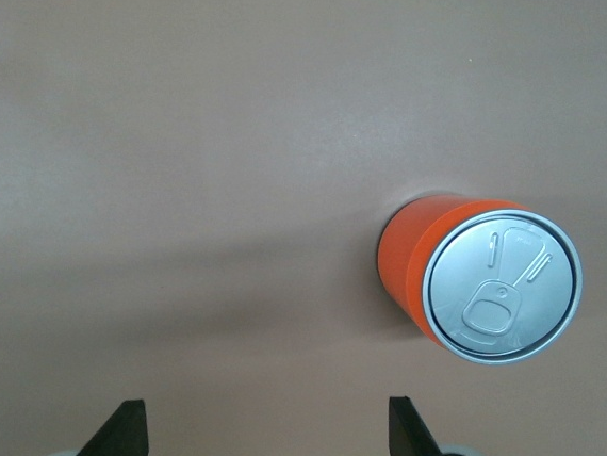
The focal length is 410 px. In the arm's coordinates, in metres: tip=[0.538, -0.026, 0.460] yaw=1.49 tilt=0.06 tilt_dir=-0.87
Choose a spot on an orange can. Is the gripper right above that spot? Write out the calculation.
Orange can: pixel (482, 273)
Going straight down, the gripper lands at: (297, 245)
Offset right in the image ≈ 0.194 m
Offset up in the image ≈ -0.002 m
Image right, in the arm's axes = (cos(yaw), sin(yaw)) = (cos(1.49), sin(1.49)) = (0.081, 0.997)
Image up, in the arm's axes = (-sin(yaw), cos(yaw)) = (-0.997, 0.081)
Move = offset right * image right + offset up * image up = 0.194 * (0.081, 0.997) + (-0.002) * (-0.997, 0.081) = (0.018, 0.193) m
Target = tip + move = (0.538, -0.026) + (0.018, 0.193) = (0.556, 0.167) m
Distance to move = sqrt(0.018^2 + 0.193^2) = 0.194 m
Lined up (within 0.02 m)? 0.194 >= 0.02, so no
